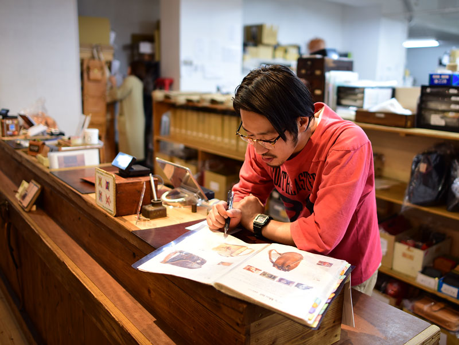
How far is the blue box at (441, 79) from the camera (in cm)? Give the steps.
Opposite edges: (428, 79), (451, 79)
Actual size ≈ 14.7 cm
Apparent size = 451 − 428 = 23 px
Focal length ≈ 410 px
Distance = focal length × actual size ÷ apparent size = 410 × 14.7 ÷ 23 = 262.0 cm
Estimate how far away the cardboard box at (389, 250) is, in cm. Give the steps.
Opposite edges: (388, 232), (388, 268)
Actual size ≈ 25.1 cm
Apparent size = 268 − 232 = 36 px
Distance = focal length × actual size ÷ apparent size = 410 × 25.1 ÷ 36 = 285.9 cm
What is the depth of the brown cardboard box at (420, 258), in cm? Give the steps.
Opposite edges: (393, 255), (449, 251)
Actual size ≈ 37.8 cm
Apparent size = √((449 − 393)² + (255 − 251)²) = 56 px
Distance = focal length × actual size ÷ apparent size = 410 × 37.8 ÷ 56 = 276.7 cm
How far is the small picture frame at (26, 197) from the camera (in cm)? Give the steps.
Opposite edges: (34, 180), (22, 208)
Actual size ≈ 17.6 cm
Apparent size = √((34 − 22)² + (208 − 180)²) = 30 px
Distance = focal length × actual size ÷ apparent size = 410 × 17.6 ÷ 30 = 240.5 cm
